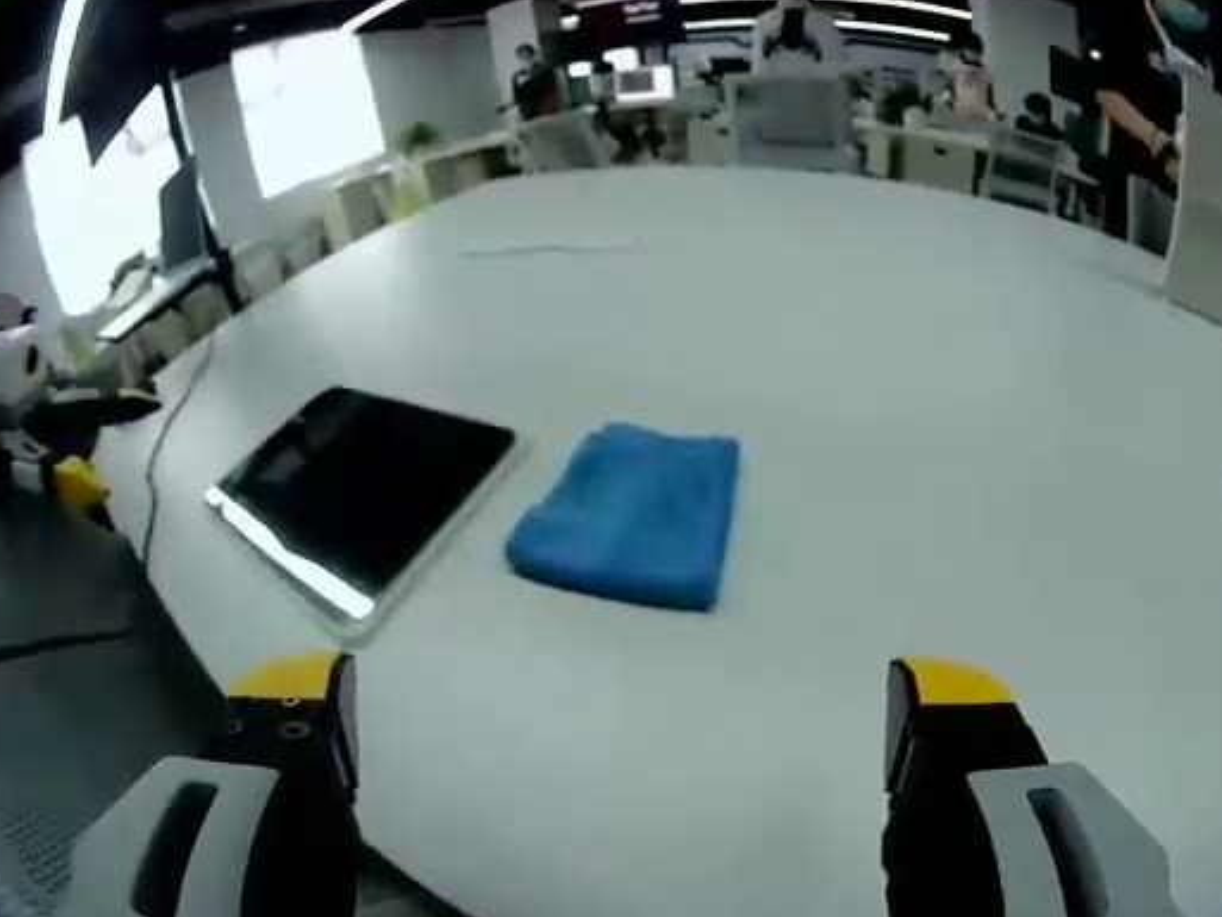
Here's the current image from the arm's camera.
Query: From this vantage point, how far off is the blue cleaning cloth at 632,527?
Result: ~22.5 centimetres
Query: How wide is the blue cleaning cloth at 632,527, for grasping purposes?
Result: ~9.0 centimetres
